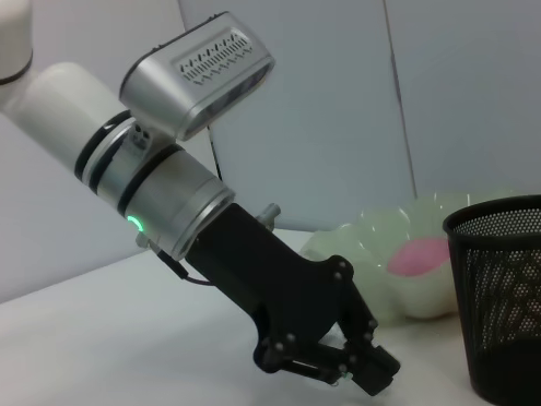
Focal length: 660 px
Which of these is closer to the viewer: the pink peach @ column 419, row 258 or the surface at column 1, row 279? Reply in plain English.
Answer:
The nearer to the camera, of the pink peach @ column 419, row 258 and the surface at column 1, row 279, is the pink peach @ column 419, row 258.
